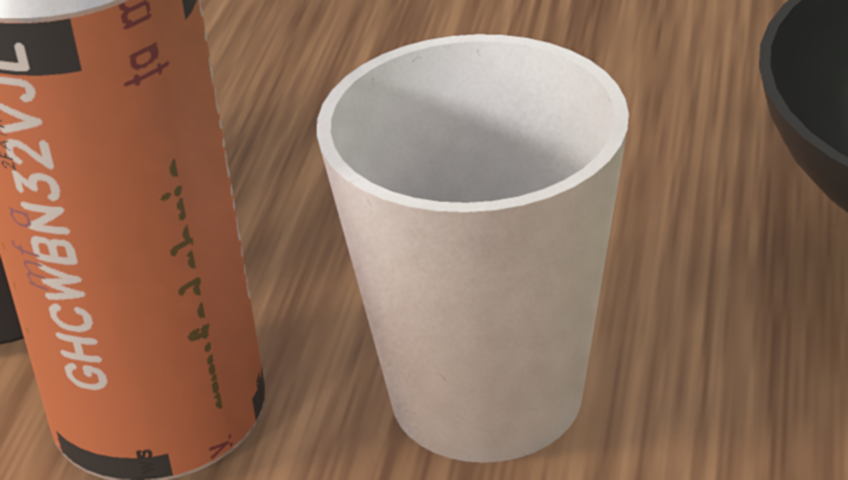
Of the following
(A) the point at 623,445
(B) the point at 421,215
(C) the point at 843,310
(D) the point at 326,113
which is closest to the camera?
(B) the point at 421,215

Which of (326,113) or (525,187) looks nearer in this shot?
(326,113)

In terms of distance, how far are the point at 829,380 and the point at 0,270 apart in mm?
208

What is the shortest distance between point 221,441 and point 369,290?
0.06 metres

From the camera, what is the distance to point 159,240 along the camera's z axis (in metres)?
0.35

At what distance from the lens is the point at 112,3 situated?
0.31 meters

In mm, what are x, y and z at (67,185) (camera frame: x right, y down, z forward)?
(-72, -11, 334)

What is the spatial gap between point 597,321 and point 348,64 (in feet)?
0.48

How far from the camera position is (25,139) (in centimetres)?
32.8

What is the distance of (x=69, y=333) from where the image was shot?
1.184 feet

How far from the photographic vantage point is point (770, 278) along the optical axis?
0.44 meters

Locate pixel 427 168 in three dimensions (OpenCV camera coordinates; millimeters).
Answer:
(1, -17, 397)

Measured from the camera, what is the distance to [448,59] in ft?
1.26

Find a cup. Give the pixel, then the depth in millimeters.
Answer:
(478, 271), 345 millimeters

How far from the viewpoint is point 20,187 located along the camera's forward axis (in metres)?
0.34

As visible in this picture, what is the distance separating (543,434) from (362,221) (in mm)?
77

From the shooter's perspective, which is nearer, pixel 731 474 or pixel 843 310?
pixel 731 474

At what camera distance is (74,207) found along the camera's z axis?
1.107 ft
